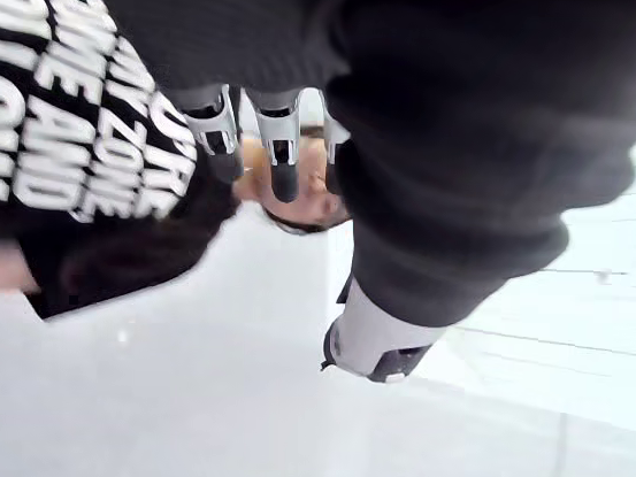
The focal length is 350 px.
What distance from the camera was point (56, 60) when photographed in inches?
13.20

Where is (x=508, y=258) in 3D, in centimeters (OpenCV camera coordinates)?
(4.3, 0.4, 7.8)

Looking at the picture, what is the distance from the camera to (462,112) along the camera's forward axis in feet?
0.174

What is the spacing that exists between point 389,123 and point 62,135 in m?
0.397

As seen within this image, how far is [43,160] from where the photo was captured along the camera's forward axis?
1.128ft

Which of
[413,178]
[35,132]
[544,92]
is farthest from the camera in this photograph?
[35,132]

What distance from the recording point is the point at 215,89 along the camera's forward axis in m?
0.097

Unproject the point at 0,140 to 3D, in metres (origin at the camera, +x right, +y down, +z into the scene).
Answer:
(-0.279, -0.086, 0.314)

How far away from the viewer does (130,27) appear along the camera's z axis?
7.4cm

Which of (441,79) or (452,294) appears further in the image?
(452,294)

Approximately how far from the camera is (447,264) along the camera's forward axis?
0.072 m

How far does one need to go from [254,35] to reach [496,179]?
0.051m

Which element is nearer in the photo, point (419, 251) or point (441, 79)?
point (441, 79)

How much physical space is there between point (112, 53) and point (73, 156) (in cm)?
11.6

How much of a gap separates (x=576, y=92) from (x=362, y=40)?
0.102 feet

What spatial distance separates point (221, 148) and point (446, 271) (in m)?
0.112

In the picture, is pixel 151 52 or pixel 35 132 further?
pixel 35 132

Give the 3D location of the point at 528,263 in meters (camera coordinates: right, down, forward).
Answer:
(0.050, 0.006, 0.082)

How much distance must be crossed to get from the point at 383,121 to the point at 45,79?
1.302ft

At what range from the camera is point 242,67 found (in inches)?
3.04

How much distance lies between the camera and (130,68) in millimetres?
387

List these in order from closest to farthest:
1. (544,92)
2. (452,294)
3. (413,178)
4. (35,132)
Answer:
(544,92) → (413,178) → (452,294) → (35,132)

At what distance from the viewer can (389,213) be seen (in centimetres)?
7.8
